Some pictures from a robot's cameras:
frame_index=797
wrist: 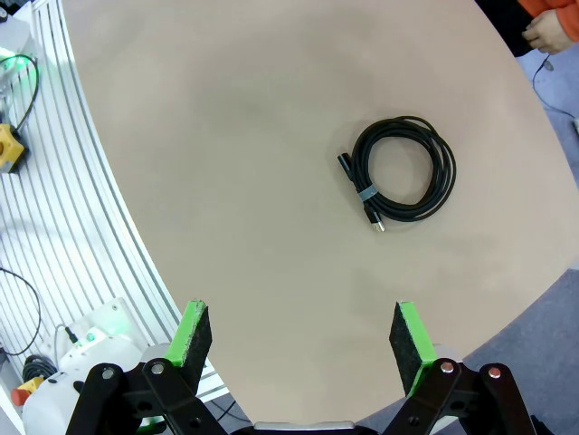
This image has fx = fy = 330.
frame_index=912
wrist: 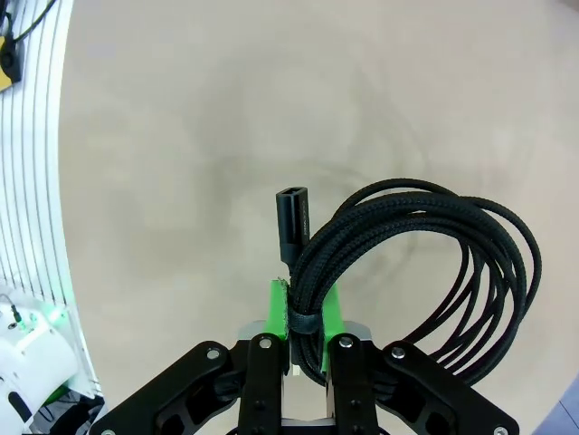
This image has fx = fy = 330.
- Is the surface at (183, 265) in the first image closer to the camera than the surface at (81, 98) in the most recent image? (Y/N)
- N
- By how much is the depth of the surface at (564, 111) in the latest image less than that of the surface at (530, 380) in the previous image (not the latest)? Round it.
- 107 centimetres
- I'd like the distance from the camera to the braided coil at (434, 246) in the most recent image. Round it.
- ~22 centimetres
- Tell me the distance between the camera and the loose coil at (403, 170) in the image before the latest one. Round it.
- ~38 centimetres
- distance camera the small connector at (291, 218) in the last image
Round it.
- ~14 centimetres
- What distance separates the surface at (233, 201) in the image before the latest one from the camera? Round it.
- ~38 centimetres
